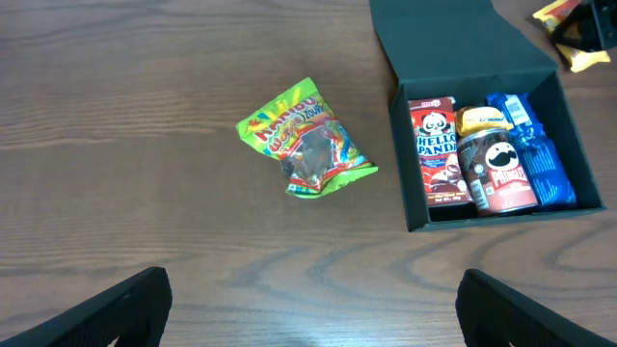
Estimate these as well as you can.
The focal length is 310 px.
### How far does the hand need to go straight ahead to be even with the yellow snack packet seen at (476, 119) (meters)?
Around 0.319 meters forward.

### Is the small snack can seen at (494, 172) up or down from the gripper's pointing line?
For pointing at the small snack can seen at (494, 172), the required vertical shift in the gripper's frame is down.

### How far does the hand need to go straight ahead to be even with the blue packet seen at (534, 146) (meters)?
Around 0.296 meters forward.

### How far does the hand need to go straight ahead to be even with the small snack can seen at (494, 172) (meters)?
Around 0.261 meters forward.

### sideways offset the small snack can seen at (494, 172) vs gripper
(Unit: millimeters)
My estimate is 217 millimeters to the right.

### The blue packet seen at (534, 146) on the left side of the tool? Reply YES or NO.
NO.

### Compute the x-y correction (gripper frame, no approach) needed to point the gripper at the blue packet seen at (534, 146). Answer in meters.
The in-plane displacement from the gripper axis to the blue packet seen at (534, 146) amounts to 0.282 meters to the right and 0.069 meters down.

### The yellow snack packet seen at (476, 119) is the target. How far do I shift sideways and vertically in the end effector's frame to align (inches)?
You'd move 8.4 inches to the right and 1.6 inches down.

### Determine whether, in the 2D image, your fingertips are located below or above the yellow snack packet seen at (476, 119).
In the 2D image, the fingertips are below the yellow snack packet seen at (476, 119).

